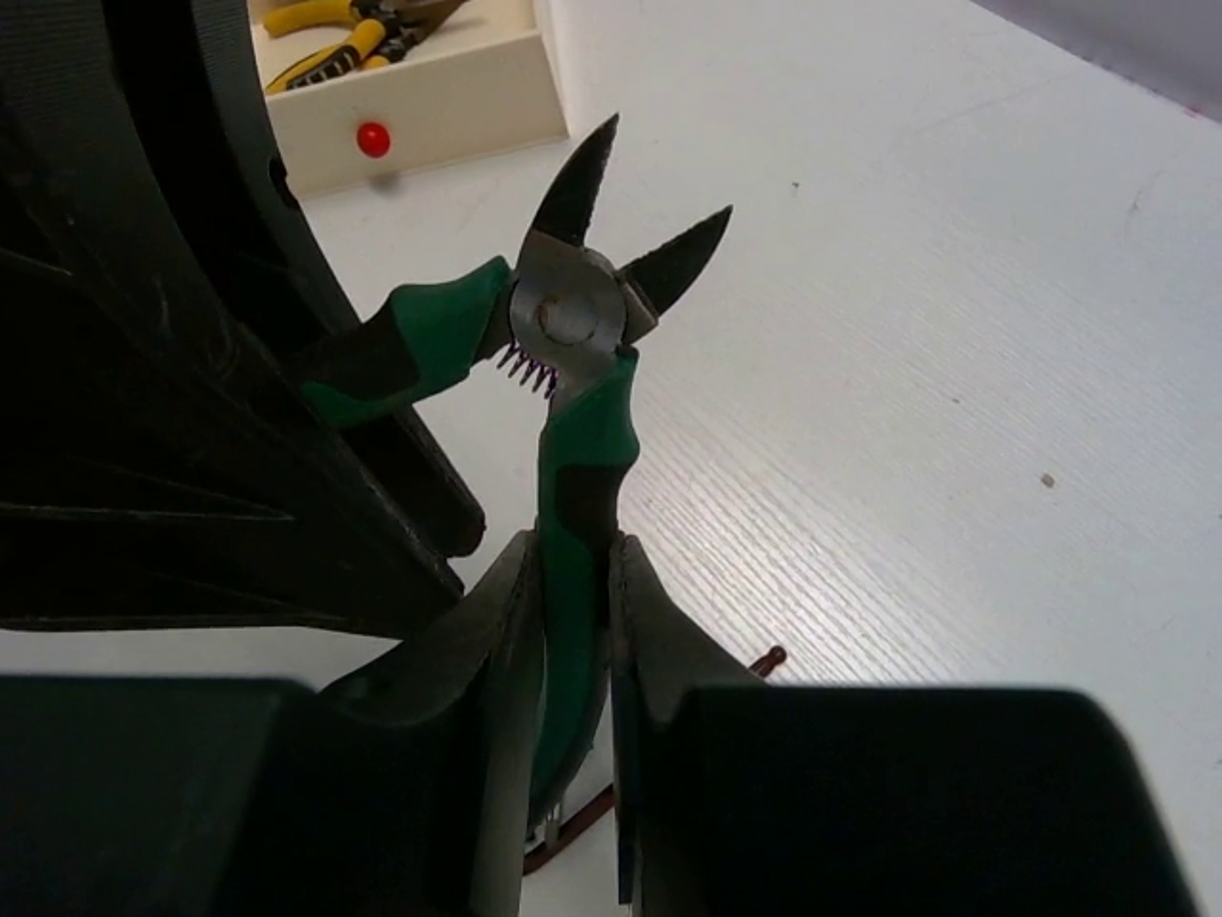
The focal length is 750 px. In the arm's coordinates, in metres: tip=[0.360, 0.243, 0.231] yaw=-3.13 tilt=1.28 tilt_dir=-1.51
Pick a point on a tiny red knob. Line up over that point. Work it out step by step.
Tiny red knob: at (371, 134)
Where the gripper would land: (579, 553)
Offset right in the image ~ -0.163 m
Offset up in the image ~ 0.302 m
Image right, in the arm's axes = (cos(yaw), sin(yaw)) = (cos(-3.13), sin(-3.13)) = (-1.000, -0.012)
Image up, in the arm's axes = (-sin(yaw), cos(yaw)) = (0.012, -1.000)
Move = offset right * image right + offset up * image up = -0.163 * (-1.000, -0.012) + 0.302 * (0.012, -1.000) = (0.167, -0.300) m
Goal = tip + move = (0.360, 0.243) + (0.167, -0.300) = (0.527, -0.057) m
Length of the move = sqrt(0.167**2 + (-0.300)**2) = 0.343 m
Lined up before moving (within 0.02 m)? 0.343 >= 0.02, so no
